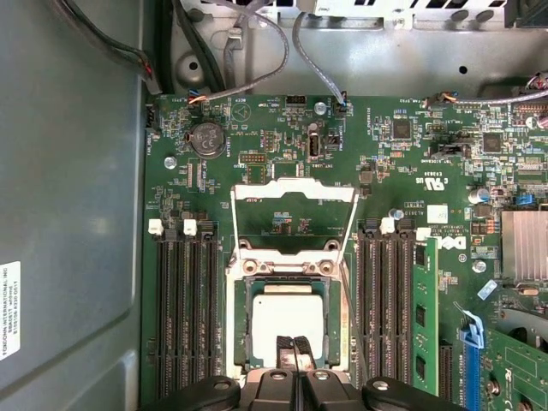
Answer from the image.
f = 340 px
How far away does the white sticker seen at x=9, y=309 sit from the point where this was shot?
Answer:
Estimated at 0.107 m.
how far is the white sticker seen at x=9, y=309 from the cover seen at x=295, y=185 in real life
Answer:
Just about 0.117 m.
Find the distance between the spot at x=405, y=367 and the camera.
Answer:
Looks like 0.206 m.
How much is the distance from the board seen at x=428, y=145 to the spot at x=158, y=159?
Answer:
Best guess: 0.172 m.
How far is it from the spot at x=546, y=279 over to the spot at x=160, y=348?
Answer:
It comes to 0.238 m.
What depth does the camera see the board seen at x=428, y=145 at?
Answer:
Approximately 0.215 m.
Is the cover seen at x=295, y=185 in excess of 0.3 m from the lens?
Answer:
no
